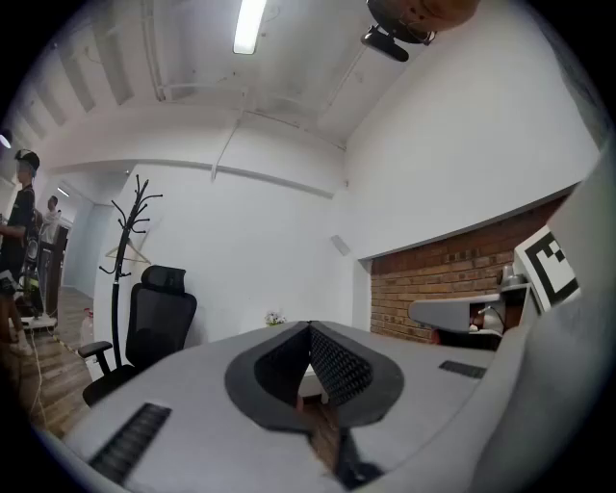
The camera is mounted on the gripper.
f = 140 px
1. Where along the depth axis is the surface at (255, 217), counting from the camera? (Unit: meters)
1.32
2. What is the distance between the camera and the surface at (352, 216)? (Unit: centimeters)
153
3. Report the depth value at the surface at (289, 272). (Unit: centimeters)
130
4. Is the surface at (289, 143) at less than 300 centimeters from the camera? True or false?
True
